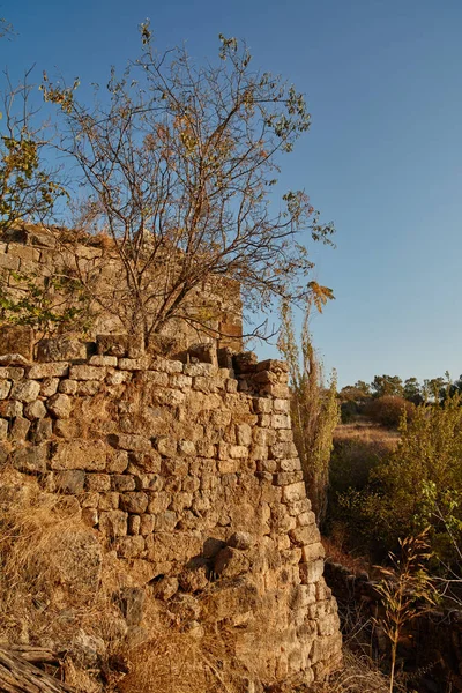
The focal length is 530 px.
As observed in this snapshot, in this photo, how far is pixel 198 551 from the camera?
413cm

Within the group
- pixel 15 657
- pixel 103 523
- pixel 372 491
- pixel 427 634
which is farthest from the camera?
pixel 372 491

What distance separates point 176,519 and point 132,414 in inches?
34.6

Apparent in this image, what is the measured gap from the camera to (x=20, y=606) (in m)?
2.93

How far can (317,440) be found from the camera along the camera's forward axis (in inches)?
494

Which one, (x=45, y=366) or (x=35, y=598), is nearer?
(x=35, y=598)

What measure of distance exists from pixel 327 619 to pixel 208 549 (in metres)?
1.51

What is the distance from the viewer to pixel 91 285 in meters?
6.18

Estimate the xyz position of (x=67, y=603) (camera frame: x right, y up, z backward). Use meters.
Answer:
(-0.98, -1.54, -3.19)

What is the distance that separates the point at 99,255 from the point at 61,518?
3.67 m

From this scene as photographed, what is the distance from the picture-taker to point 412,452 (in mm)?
11211

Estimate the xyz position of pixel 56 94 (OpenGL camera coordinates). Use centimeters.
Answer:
(-182, 263, -555)

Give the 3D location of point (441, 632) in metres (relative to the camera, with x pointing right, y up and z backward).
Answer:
(2.92, -3.96, -7.38)

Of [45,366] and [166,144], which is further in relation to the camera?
[166,144]

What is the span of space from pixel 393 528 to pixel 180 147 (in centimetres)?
889

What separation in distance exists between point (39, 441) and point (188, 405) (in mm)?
1249

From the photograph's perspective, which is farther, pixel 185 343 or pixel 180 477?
pixel 185 343

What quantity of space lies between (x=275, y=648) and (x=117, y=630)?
1606 mm

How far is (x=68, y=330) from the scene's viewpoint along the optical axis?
18.1 feet

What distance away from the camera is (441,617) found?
24.7ft

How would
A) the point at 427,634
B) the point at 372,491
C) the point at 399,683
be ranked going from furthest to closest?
the point at 372,491 → the point at 427,634 → the point at 399,683

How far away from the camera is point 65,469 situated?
3750 millimetres

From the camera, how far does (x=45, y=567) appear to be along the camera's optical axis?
3197 millimetres
